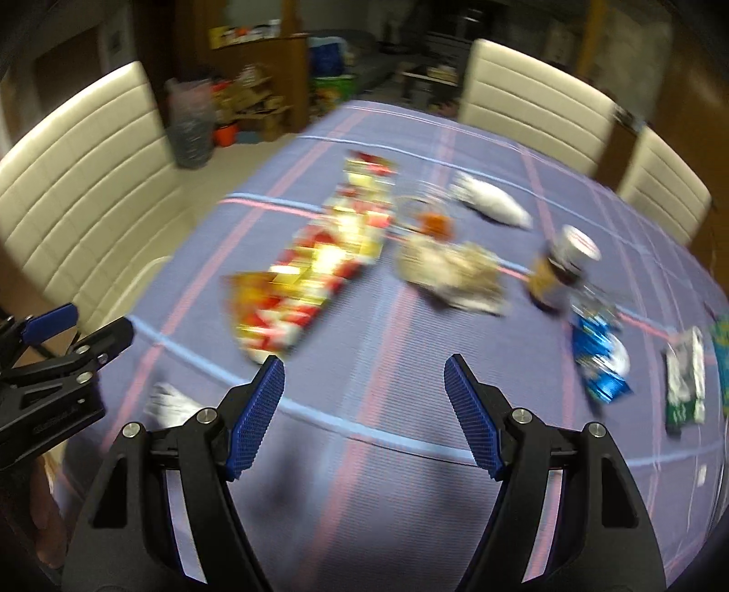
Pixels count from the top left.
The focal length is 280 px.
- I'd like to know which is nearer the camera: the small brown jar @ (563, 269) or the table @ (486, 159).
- the small brown jar
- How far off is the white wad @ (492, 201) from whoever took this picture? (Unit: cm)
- 25.9 cm
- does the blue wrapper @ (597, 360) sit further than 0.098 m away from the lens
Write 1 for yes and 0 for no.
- 1
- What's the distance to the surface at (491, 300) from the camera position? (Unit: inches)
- 8.0 in
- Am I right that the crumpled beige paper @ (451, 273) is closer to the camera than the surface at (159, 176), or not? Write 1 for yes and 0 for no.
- 1
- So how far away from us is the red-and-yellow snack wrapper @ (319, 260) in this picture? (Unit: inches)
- 7.7 in
